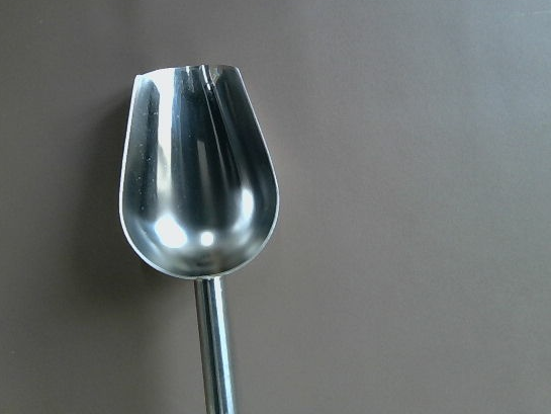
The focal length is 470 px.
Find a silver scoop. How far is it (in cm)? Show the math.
Position in the image: (198, 182)
Edges: (127, 239), (268, 239)
Span in the image = 268 - 127 = 141 px
Real span: about 8.3 cm
Distance = focal length * real span / span in the image = 470 * 8.3 / 141 = 27.7 cm
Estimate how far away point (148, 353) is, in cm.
31.5
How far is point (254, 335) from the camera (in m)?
0.318
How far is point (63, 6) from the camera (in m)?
0.331
